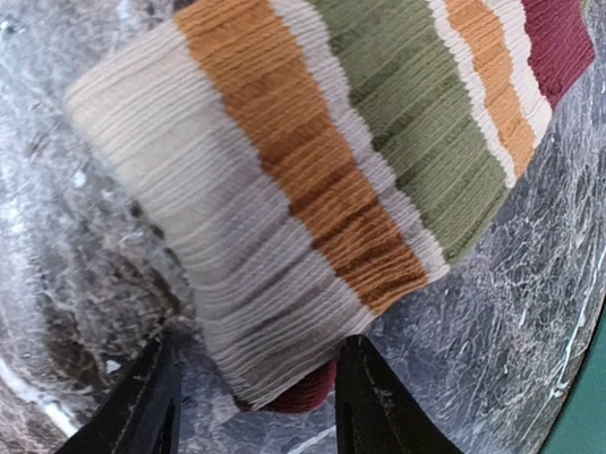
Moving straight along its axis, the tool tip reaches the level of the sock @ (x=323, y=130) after 19 mm.
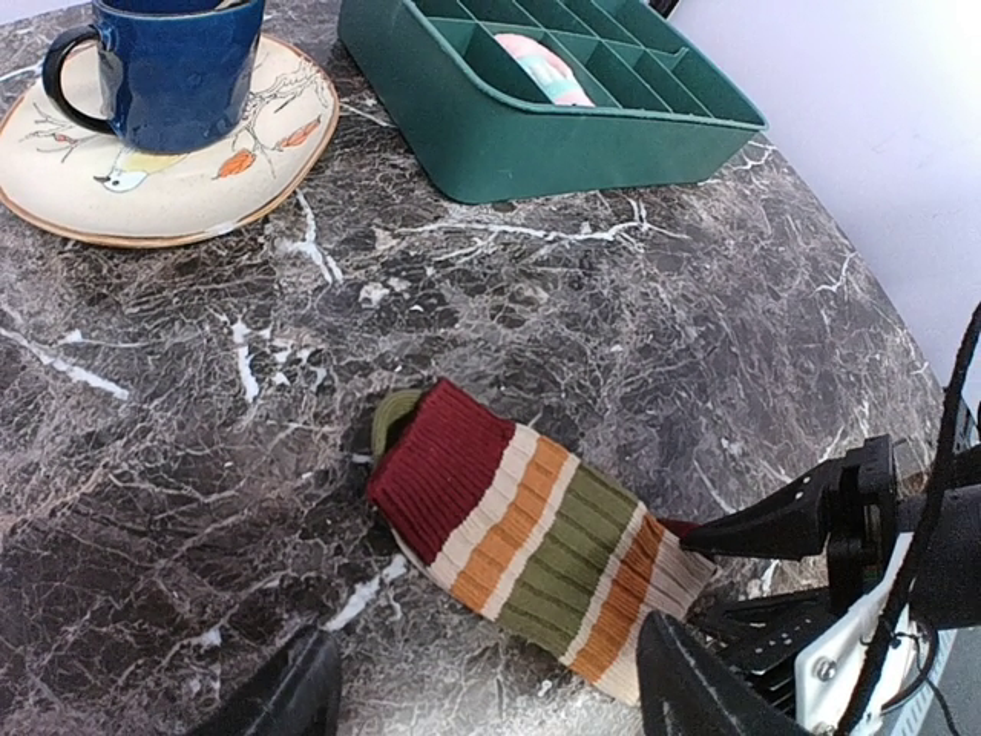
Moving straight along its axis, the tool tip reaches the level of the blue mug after 156 mm.
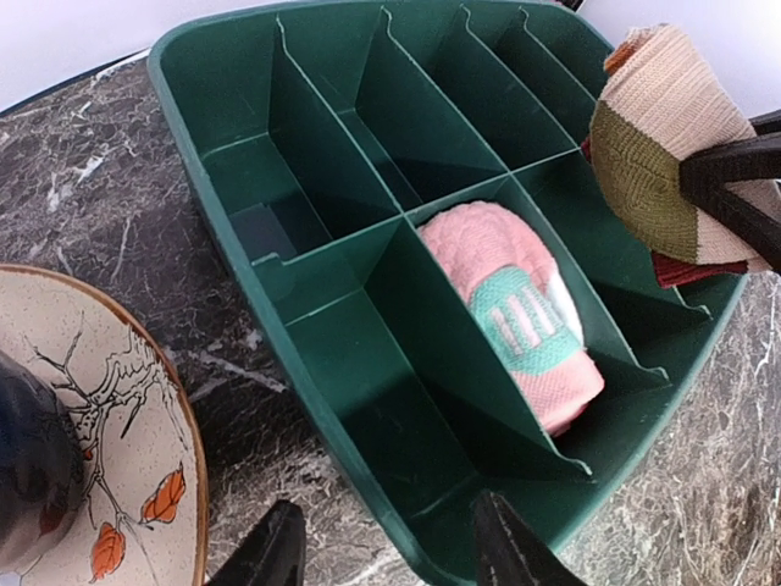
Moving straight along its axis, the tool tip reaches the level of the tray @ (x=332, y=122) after 113 mm.
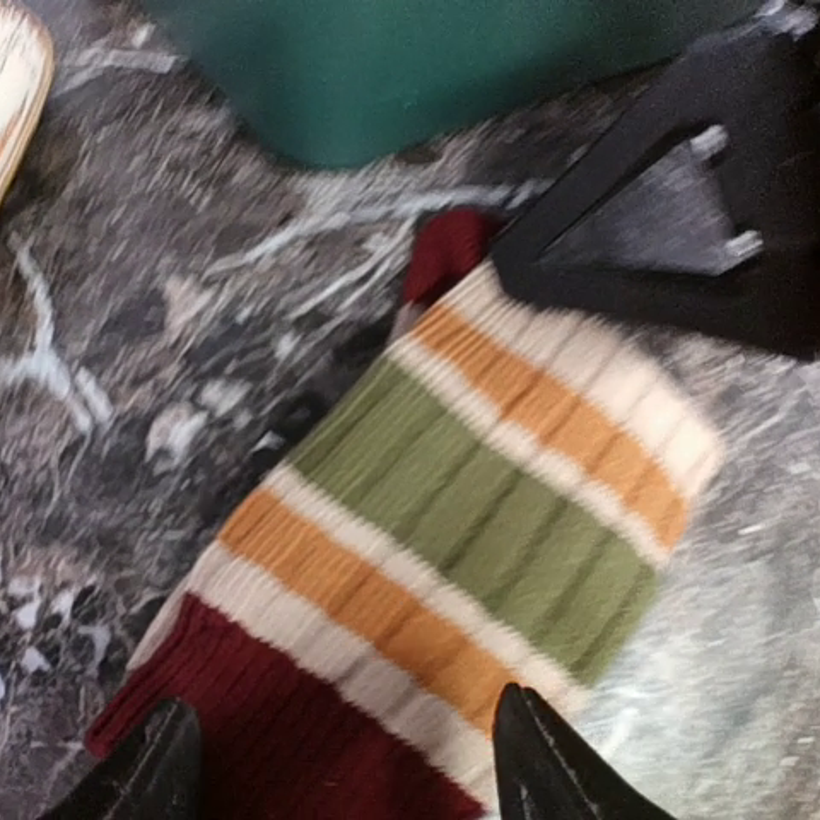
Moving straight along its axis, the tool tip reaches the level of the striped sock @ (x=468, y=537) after 37 mm.
